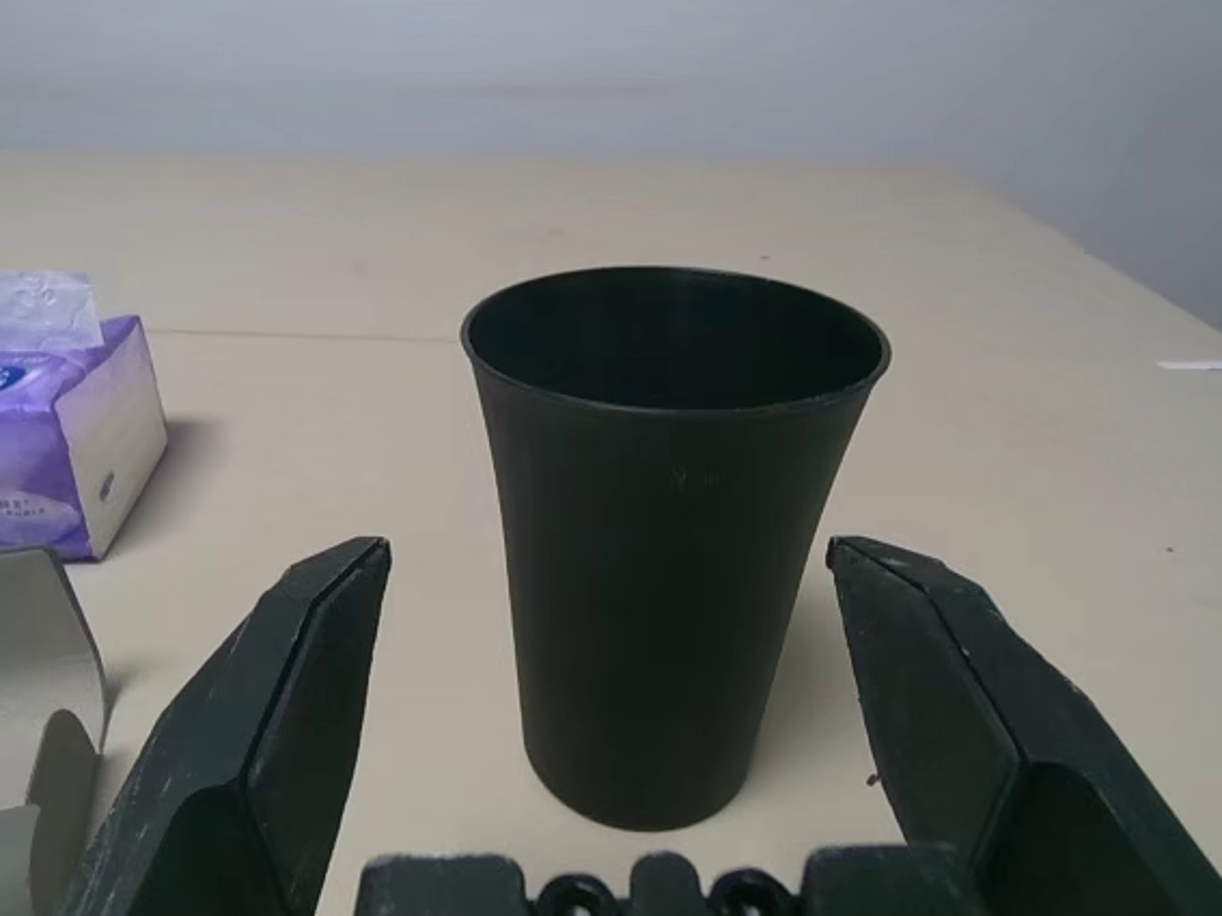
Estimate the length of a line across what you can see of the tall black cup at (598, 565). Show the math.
Actual size ≈ 12.7 cm
Edges: (532, 761), (701, 269)
Size in pixels = √((701 - 532)² + (761 - 269)²) = 520 px
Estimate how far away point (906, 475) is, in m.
0.354
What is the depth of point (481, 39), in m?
1.047
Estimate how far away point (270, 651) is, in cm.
9.0
